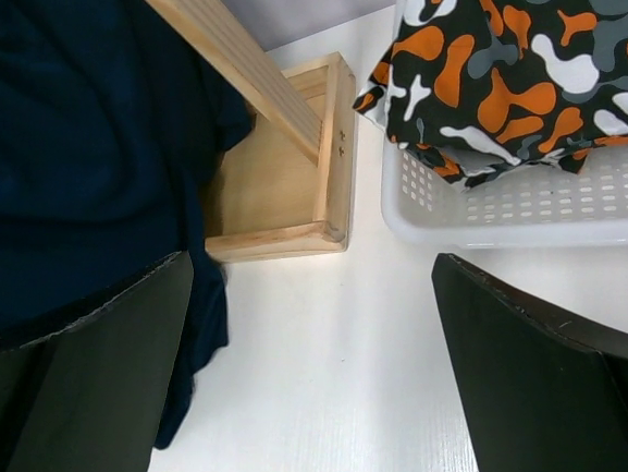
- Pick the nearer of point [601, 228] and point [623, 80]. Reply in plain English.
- Checking point [601, 228] against point [623, 80], the one with less depth is point [601, 228].
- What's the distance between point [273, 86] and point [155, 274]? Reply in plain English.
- The distance of point [273, 86] from point [155, 274] is about 0.315 m.
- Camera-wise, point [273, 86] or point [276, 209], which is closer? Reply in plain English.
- Looking at point [273, 86] and point [276, 209], the camera sits closer to point [273, 86].
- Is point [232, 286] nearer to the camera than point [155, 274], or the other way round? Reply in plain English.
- From the camera's viewpoint, the closer of point [155, 274] and point [232, 286] is point [155, 274].
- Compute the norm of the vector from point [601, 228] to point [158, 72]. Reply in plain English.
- Point [158, 72] lies at a distance from point [601, 228] of about 0.430 m.
